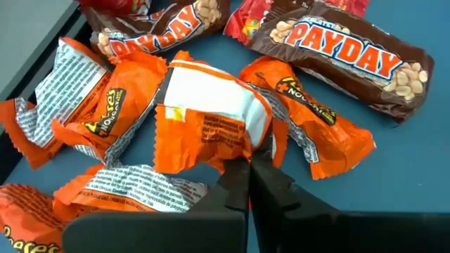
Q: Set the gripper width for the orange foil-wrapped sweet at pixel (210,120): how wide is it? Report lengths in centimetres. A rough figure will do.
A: About 4 centimetres
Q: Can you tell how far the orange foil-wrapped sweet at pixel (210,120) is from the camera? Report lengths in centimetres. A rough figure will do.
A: About 9 centimetres
